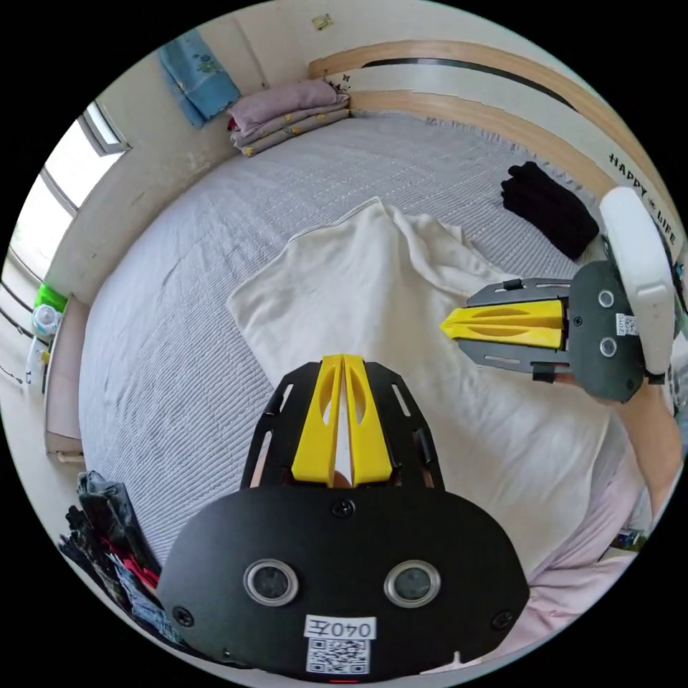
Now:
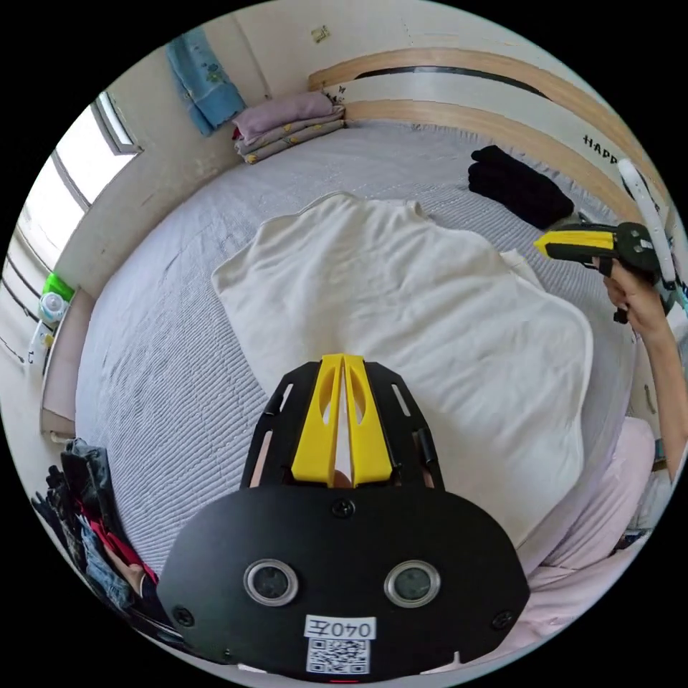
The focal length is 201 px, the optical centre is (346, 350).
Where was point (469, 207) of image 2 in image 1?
[508, 232]
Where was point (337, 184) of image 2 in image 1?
[360, 189]
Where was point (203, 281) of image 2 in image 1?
[212, 308]
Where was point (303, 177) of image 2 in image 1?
[316, 176]
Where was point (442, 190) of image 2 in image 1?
[478, 206]
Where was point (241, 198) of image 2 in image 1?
[244, 199]
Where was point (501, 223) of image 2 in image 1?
[539, 254]
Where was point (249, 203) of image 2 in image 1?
[254, 206]
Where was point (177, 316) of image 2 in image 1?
[186, 350]
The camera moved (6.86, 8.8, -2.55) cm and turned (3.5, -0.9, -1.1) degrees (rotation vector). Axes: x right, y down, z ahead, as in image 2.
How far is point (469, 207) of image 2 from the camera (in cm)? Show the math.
In image 1: (508, 232)
Lens distortion: too large to triangulate
Estimated depth ≈ 30.2 cm
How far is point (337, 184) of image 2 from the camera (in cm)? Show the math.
In image 1: (360, 189)
Lens distortion: too large to triangulate
Estimated depth ≈ 41.8 cm
